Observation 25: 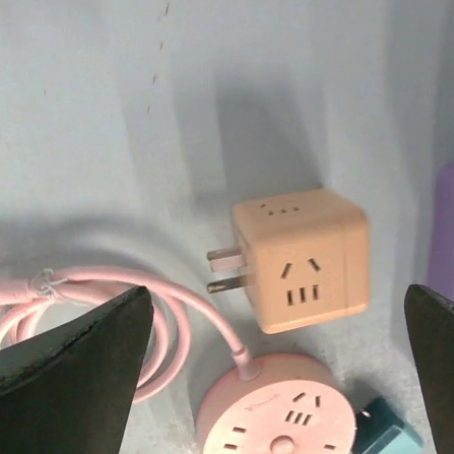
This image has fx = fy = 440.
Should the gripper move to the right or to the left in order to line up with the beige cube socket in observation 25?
right

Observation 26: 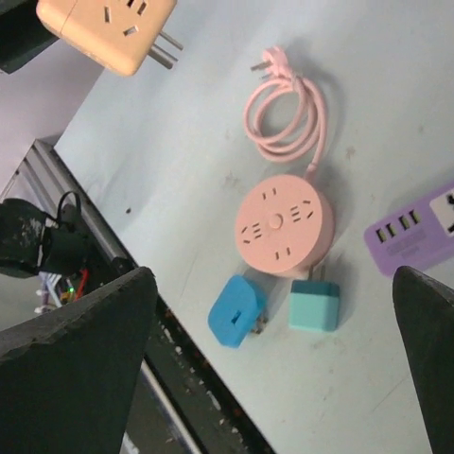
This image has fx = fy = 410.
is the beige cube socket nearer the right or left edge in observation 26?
left

